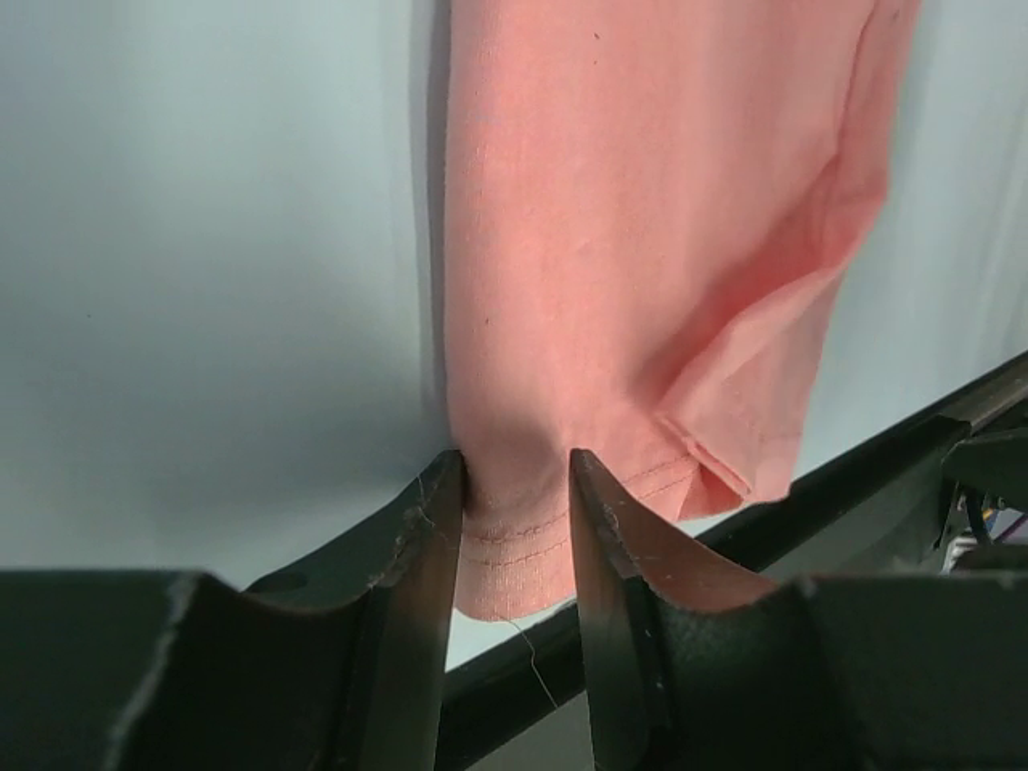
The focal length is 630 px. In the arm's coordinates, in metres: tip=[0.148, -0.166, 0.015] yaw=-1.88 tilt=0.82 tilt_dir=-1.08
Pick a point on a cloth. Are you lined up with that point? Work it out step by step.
Cloth: pixel (669, 164)
Where the gripper would land if it went straight down: (510, 464)
Offset right in the image ≈ 0.053 m
Offset up in the image ≈ 0.068 m
Image right, in the arm's axes = (cos(yaw), sin(yaw)) = (cos(-1.88), sin(-1.88)) = (-0.304, -0.953)
Image up, in the arm's axes = (-sin(yaw), cos(yaw)) = (0.953, -0.304)
Move = offset right * image right + offset up * image up = 0.053 * (-0.304, -0.953) + 0.068 * (0.953, -0.304) = (0.049, -0.071) m
New position = tip + move = (0.148, -0.166) + (0.049, -0.071) = (0.197, -0.237) m
Length of the move = sqrt(0.049^2 + (-0.071)^2) = 0.086 m
Lined up (within 0.02 m)? 0.086 >= 0.02, so no
